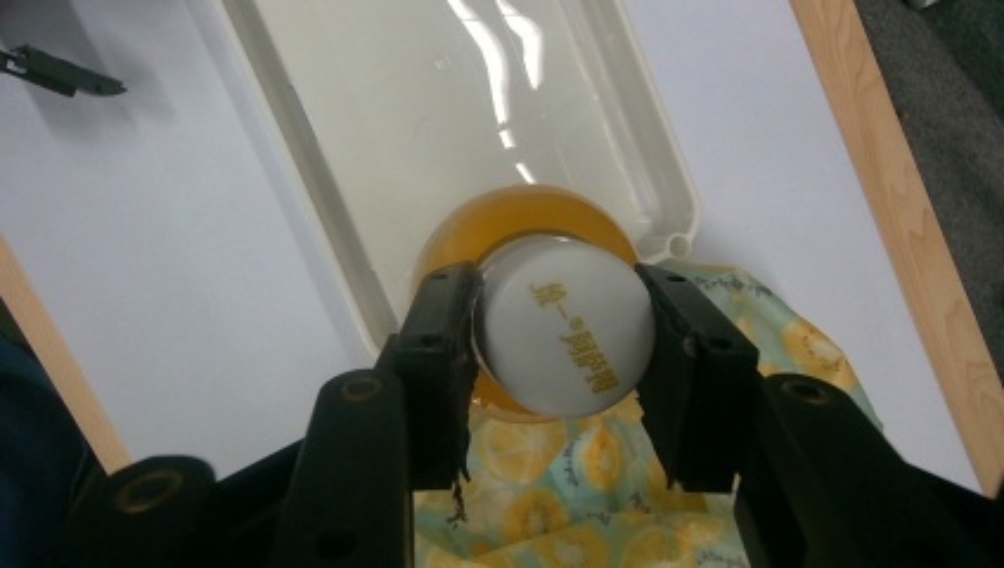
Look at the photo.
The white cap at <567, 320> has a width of 0.032 metres.
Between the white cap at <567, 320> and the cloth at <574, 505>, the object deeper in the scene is the cloth.
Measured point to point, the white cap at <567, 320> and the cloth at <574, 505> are 0.271 metres apart.
